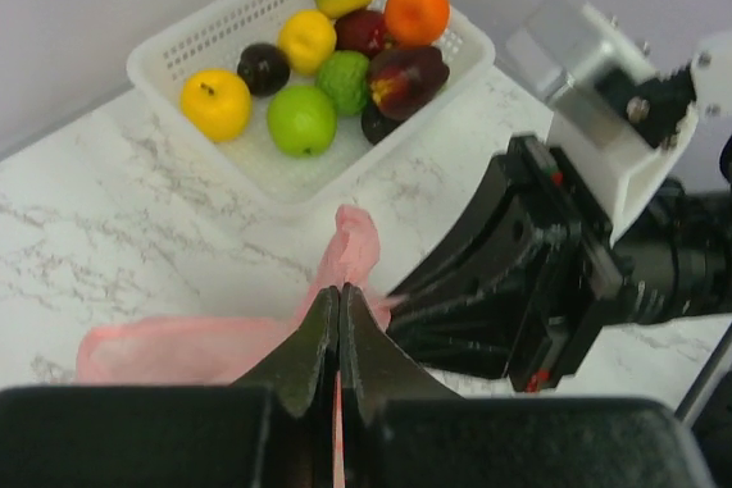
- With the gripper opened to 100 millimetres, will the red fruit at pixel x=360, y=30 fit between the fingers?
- Yep
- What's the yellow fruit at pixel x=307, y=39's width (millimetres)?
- 63 millimetres
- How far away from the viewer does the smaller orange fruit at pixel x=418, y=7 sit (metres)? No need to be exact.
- 0.56 metres
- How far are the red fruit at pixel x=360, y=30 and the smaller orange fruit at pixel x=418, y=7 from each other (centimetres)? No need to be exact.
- 8 centimetres
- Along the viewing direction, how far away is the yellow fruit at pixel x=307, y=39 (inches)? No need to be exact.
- 24 inches
